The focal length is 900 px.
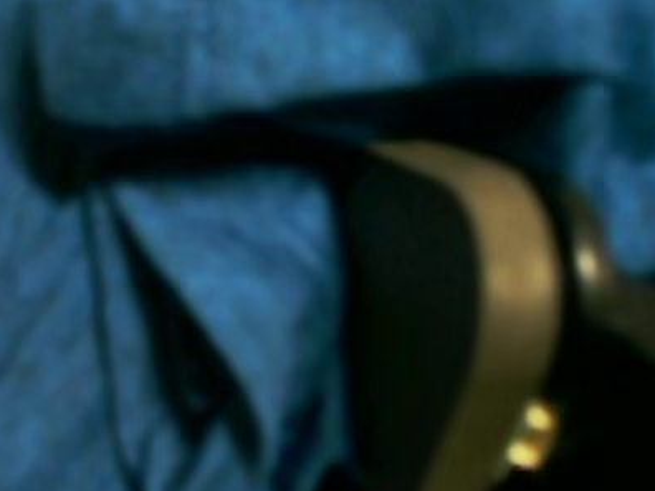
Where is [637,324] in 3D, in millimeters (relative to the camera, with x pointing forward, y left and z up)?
(82, -24, -7)

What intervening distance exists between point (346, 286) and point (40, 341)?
0.04 meters

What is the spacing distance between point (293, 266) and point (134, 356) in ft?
0.07

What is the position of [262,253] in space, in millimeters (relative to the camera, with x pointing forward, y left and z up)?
(104, 8, -1)

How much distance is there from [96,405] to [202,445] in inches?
0.53

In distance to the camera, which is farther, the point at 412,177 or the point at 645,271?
the point at 645,271

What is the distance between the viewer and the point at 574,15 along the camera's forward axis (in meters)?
0.10

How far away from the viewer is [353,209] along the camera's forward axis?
0.10 metres

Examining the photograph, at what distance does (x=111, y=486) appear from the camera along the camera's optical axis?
10.5 centimetres

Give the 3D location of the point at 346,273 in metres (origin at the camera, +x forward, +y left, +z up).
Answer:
(0.106, -0.001, -0.003)

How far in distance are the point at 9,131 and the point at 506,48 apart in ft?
0.19

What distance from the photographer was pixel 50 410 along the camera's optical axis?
0.10 meters

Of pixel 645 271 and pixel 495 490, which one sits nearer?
pixel 495 490

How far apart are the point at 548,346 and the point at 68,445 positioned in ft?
0.18

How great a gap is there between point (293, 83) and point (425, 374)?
33mm

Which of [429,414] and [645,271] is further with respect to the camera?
[645,271]

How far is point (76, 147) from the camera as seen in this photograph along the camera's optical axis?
0.10 m

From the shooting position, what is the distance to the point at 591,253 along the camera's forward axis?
0.09 meters

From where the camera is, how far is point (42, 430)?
10.3 cm

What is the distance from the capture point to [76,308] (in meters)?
0.10

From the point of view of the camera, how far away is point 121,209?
0.10 metres
